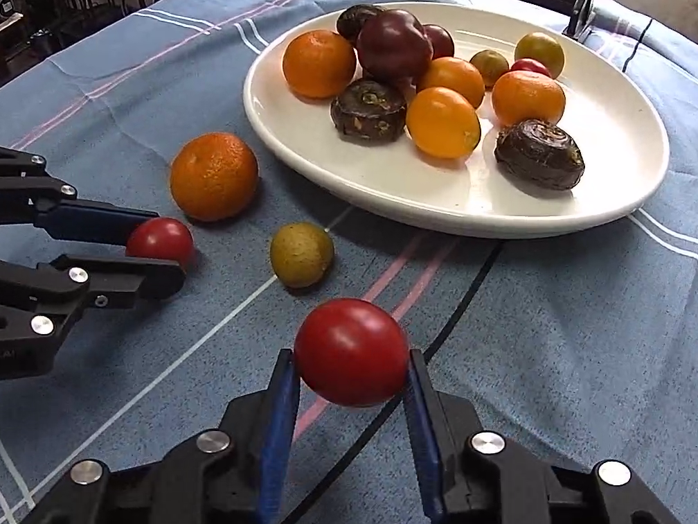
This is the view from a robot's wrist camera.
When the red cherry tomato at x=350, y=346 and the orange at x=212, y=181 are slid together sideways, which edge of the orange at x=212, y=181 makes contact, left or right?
Right.

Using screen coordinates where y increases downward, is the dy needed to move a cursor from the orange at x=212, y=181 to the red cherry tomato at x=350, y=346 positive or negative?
Positive.

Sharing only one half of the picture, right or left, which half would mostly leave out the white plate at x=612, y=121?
Left.

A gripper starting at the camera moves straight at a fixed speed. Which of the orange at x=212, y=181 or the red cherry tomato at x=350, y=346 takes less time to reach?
The red cherry tomato.

